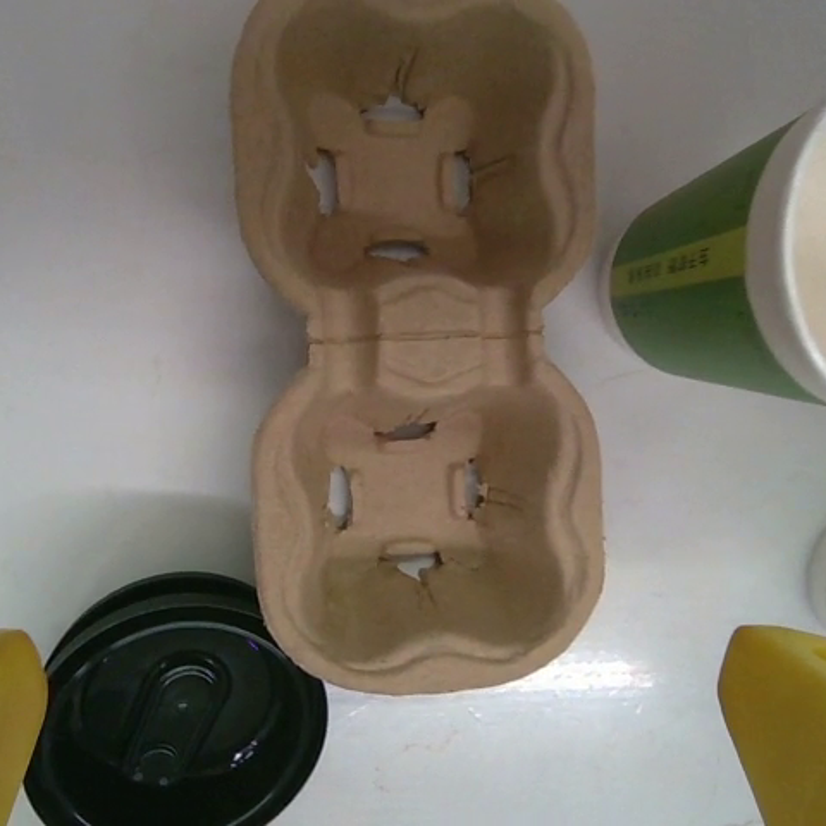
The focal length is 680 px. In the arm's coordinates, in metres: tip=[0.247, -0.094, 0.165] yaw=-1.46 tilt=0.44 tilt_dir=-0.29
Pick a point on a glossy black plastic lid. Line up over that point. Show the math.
Glossy black plastic lid: pixel (179, 706)
Where the gripper would land: (314, 517)
Offset right in the picture ≈ -0.043 m
Offset up in the picture ≈ -0.067 m
Picture right, in the arm's axes = (cos(yaw), sin(yaw)) = (cos(-1.46), sin(-1.46)) = (0.111, -0.994)
Picture up, in the arm's axes = (-sin(yaw), cos(yaw)) = (0.994, 0.111)
Move = offset right × picture right + offset up × picture up = -0.043 × (0.111, -0.994) + (-0.067) × (0.994, 0.111) = (-0.071, 0.035) m
Target = tip + move = (0.247, -0.094) + (-0.071, 0.035) = (0.176, -0.059) m
Distance to move = √((-0.071)² + 0.035²) = 0.079 m
Lined up before the move (within 0.02 m)? 0.079 ≥ 0.02, so no
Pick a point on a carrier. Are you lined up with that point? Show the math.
Carrier: pixel (420, 345)
Where the gripper would land: (314, 517)
Offset right in the picture ≈ 0.032 m
Offset up in the picture ≈ 0.050 m
Picture right, in the arm's axes = (cos(yaw), sin(yaw)) = (cos(-1.46), sin(-1.46)) = (0.111, -0.994)
Picture up, in the arm's axes = (-sin(yaw), cos(yaw)) = (0.994, 0.111)
Move = offset right × picture right + offset up × picture up = 0.032 × (0.111, -0.994) + 0.050 × (0.994, 0.111) = (0.053, -0.026) m
Target = tip + move = (0.247, -0.094) + (0.053, -0.026) = (0.300, -0.120) m
Distance to move = √(0.053² + (-0.026)²) = 0.059 m
Lined up (within 0.02 m)? 0.059 ≥ 0.02, so no
